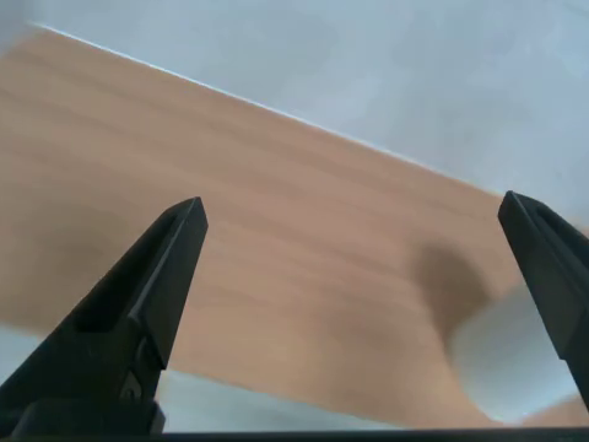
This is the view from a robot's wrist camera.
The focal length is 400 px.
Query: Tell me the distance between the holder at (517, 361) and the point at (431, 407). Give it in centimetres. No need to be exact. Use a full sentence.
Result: The distance of the holder at (517, 361) from the point at (431, 407) is about 14 cm.
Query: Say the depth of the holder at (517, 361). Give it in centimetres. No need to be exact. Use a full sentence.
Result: The holder at (517, 361) appears at a camera distance of 48 cm.
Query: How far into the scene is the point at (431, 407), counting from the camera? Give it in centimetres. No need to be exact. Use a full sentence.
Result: In this image, the depth of the point at (431, 407) is roughly 54 cm.
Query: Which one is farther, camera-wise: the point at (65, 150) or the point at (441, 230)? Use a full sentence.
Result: Of the point at (65, 150) and the point at (441, 230), the one with the larger depth is the point at (441, 230).
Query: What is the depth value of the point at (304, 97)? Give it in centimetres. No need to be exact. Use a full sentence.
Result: Along the camera's viewing axis, the point at (304, 97) is 90 cm out.
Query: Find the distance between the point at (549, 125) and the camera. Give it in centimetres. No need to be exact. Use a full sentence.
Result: The point at (549, 125) lies at roughly 83 cm from the camera.
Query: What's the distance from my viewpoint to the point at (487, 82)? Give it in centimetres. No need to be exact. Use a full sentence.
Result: Along the camera's viewing axis, the point at (487, 82) is 78 cm out.
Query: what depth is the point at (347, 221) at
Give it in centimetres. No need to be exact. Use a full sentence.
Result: The point at (347, 221) has a depth from the camera of 73 cm.
